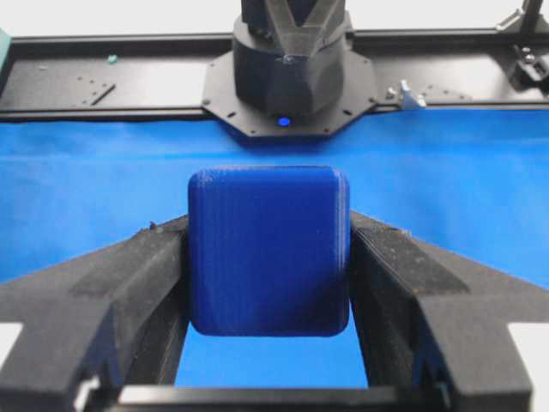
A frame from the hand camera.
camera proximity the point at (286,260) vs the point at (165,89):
The point at (286,260)
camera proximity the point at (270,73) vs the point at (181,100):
The point at (270,73)
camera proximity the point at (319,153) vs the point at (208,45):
The point at (319,153)
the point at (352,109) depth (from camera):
59.2 centimeters
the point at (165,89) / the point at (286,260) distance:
57.6 centimeters
